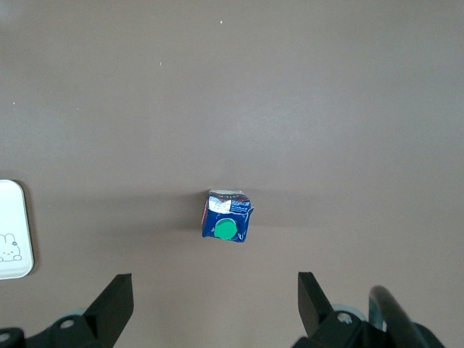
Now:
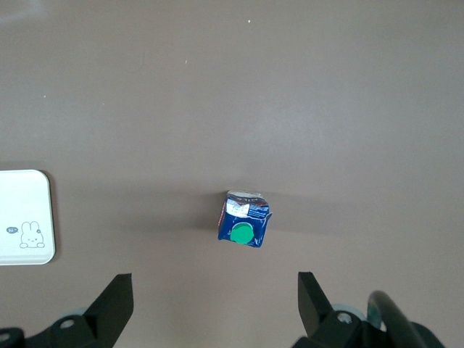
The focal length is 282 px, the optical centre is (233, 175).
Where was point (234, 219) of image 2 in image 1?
[217, 215]
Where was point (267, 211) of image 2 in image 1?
[248, 206]
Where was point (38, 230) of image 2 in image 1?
[13, 243]
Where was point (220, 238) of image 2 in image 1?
[204, 235]
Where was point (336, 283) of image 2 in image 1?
[319, 273]
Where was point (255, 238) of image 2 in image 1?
[238, 233]
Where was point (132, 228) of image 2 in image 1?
[114, 233]
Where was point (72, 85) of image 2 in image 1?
[44, 90]
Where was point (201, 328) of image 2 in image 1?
[190, 329]
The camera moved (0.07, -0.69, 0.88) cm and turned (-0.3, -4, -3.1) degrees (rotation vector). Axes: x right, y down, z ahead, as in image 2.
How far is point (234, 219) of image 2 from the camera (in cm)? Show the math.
In image 1: (217, 215)
Lens distortion: small
Corrected for the turn = (217, 215) rotated by (0.3, 4, 3.1) degrees = (235, 213)
Disparity in y = 213 - 219 = -6 px, too small to triangulate
Estimated depth ≈ 41.5 cm
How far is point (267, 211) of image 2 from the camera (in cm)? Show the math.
In image 1: (248, 206)
Lens distortion: small
Corrected for the turn = (248, 206) rotated by (0.3, 4, 3.1) degrees = (266, 206)
Disparity in y = 206 - 211 = -5 px, too small to triangulate
Estimated depth ≈ 41.8 cm
